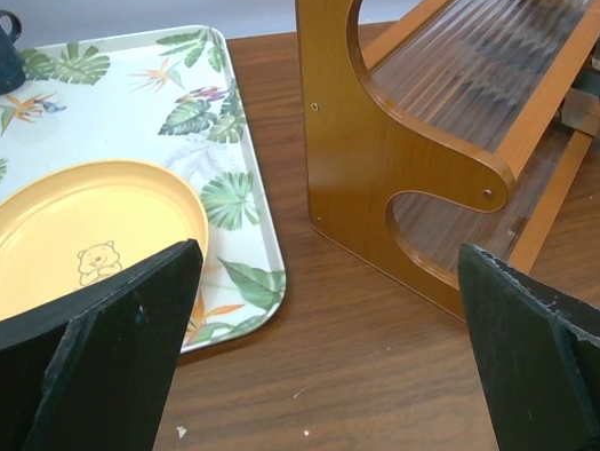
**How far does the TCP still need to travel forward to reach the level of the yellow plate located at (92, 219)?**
The yellow plate located at (92, 219) is 16.3 centimetres ahead.

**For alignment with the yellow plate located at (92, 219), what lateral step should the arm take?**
Close to 22.8 centimetres to the left.

